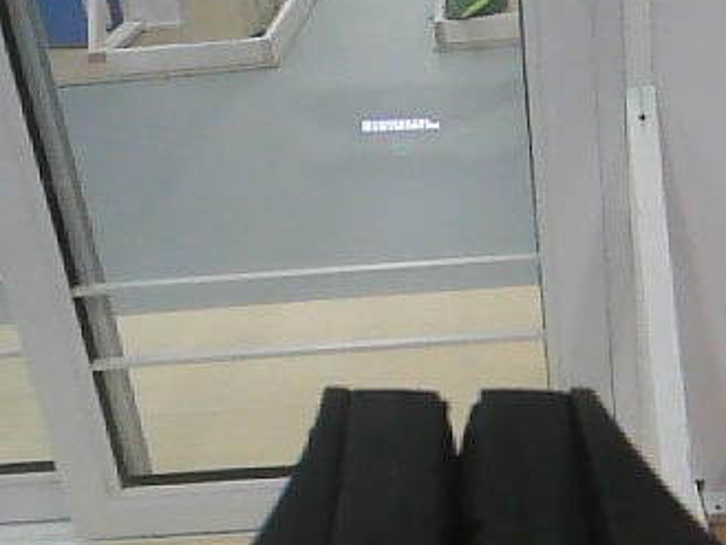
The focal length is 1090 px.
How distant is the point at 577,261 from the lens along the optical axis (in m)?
1.284

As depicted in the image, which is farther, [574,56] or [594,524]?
[574,56]

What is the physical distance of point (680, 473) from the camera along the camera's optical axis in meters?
1.048

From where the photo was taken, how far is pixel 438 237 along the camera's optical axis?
1.317 m

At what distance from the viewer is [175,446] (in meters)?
1.520

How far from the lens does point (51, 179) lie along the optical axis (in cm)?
132.6

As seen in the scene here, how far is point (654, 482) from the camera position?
0.102 meters

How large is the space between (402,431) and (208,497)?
143.3 cm

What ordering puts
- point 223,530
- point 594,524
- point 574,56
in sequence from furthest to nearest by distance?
point 223,530
point 574,56
point 594,524

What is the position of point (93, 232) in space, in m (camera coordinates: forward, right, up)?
(1.372, -0.325, 0.050)

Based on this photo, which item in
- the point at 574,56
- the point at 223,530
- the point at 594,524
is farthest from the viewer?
the point at 223,530

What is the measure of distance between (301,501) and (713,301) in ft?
4.138

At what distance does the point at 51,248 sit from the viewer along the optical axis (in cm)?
134.7

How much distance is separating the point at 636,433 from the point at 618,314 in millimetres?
140

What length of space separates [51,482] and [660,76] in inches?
37.95

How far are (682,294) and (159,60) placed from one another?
2.196 ft

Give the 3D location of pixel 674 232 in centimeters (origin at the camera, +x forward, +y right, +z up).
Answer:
(125.6, 36.3, 4.5)

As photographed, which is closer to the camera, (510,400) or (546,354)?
(510,400)

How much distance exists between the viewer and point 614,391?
53.20 inches

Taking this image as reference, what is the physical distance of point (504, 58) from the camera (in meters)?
1.205

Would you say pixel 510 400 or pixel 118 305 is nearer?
pixel 510 400

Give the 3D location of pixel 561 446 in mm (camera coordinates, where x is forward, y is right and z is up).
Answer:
(105, 19, -17)

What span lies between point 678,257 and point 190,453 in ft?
2.290
